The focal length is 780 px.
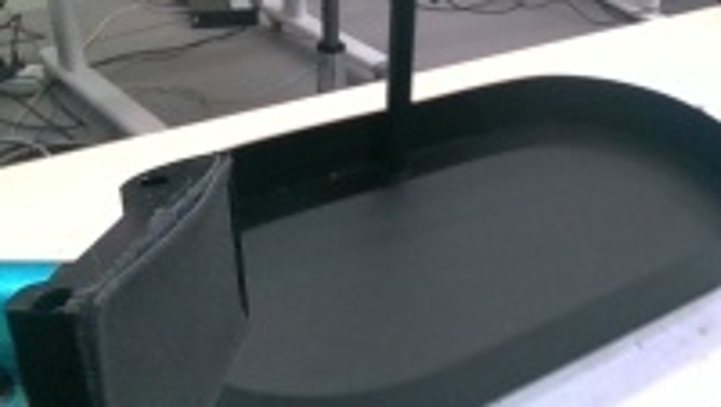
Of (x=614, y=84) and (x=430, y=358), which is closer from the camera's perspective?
(x=430, y=358)

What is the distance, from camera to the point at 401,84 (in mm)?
356

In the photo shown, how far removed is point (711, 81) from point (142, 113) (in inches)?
49.41

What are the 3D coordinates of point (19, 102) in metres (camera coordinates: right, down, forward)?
(-0.696, -0.210, 1.702)

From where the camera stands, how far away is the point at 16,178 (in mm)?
383

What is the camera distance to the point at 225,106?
174.6 cm

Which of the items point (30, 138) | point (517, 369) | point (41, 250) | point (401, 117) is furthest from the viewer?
point (30, 138)

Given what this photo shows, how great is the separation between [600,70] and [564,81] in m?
0.116

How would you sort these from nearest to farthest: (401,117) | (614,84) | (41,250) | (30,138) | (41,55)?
1. (41,250)
2. (401,117)
3. (614,84)
4. (30,138)
5. (41,55)

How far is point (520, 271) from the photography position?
0.324 meters

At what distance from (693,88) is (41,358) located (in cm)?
49.0

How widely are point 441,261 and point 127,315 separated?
0.261 meters

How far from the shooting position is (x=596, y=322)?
0.274m

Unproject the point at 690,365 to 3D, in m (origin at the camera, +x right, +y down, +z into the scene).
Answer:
(0.124, 0.061, 0.280)

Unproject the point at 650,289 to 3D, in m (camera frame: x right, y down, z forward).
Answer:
(0.110, 0.033, 0.284)

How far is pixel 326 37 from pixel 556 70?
80.3cm

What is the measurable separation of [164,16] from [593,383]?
2070 millimetres

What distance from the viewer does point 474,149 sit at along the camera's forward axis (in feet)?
1.322

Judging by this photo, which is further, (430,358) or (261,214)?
(261,214)

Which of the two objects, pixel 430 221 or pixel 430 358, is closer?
pixel 430 358

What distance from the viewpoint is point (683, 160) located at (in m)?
0.389

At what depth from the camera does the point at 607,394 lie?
10.61 inches

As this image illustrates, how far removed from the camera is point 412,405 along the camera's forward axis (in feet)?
0.797
